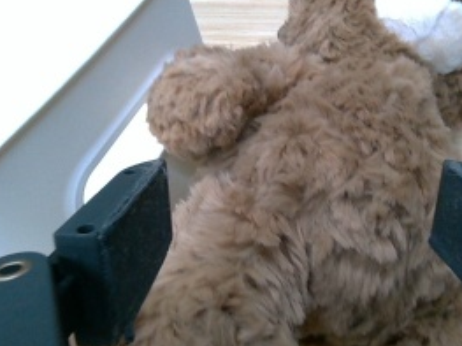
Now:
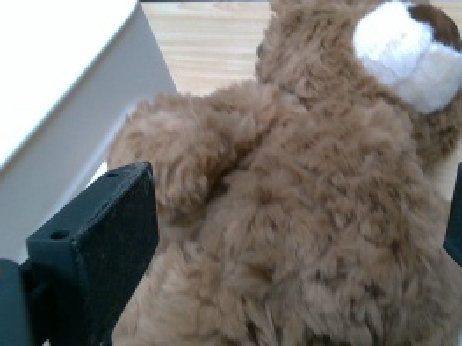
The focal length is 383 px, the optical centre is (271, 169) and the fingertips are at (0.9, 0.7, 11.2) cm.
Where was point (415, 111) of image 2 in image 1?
[434, 70]
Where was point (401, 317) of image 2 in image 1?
[423, 237]
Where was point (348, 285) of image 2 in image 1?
[374, 204]
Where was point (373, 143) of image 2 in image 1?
[396, 87]
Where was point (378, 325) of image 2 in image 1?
[402, 241]
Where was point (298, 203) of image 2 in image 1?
[326, 135]
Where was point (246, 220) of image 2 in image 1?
[278, 148]
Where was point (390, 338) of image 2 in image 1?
[413, 256]
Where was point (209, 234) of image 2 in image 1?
[243, 165]
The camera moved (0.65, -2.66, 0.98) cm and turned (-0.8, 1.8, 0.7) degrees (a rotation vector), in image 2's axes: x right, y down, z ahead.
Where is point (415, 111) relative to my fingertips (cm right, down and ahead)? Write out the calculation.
Match in image 1: (434, 70)
Lens distortion: small
Corrected for the turn = (434, 70) rotated by (0.8, -1.8, -0.7) degrees = (419, 64)
Disparity in y = 64 − 111 = -47 px
Pixels from centre = 64 − 169 = -105 px
Depth = (focal length × move down − pixels from centre × move ahead) ÷ disparity = (383 × (-2.66) − (-105) × 0.98) ÷ (-47) = (-1018.78 − (-102.9)) ÷ (-47) = -915.88 ÷ (-47) = 19.5 cm
Right of the camera = (x − centre x) × depth ÷ focal length = (415 − 271) × 19.5 ÷ 383 = 7.3 cm
Down from the camera = (y − centre y) × depth ÷ focal length = (111 − 169) × 19.5 ÷ 383 = -3.0 cm
Offset = (right, down, depth) − fingertips = (7.3, -3.0, 19.5) − (0.9, 0.7, 11.2) = (6.4, -3.7, 8.3) cm
Between the fingers? no
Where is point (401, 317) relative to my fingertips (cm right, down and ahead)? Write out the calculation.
Match in image 1: (423, 237)
Lens distortion: small
Corrected for the turn = (423, 237) rotated by (0.8, -1.8, -0.7) degrees = (410, 229)
Disparity in y = 229 − 317 = -88 px
Pixels from centre = 229 − 169 = 60 px
Depth = (focal length × move down − pixels from centre × move ahead) ÷ disparity = (383 × (-2.66) − 60 × 0.98) ÷ (-88) = (-1018.78 − 58.8) ÷ (-88) = -1077.58 ÷ (-88) = 12.2 cm
Right of the camera = (x − centre x) × depth ÷ focal length = (401 − 271) × 12.2 ÷ 383 = 4.1 cm
Down from the camera = (y − centre y) × depth ÷ focal length = (317 − 169) × 12.2 ÷ 383 = 4.7 cm
Offset = (right, down, depth) − fingertips = (4.1, 4.7, 12.2) − (0.9, 0.7, 11.2) = (3.2, 4.0, 1.0) cm
Between the fingers? no
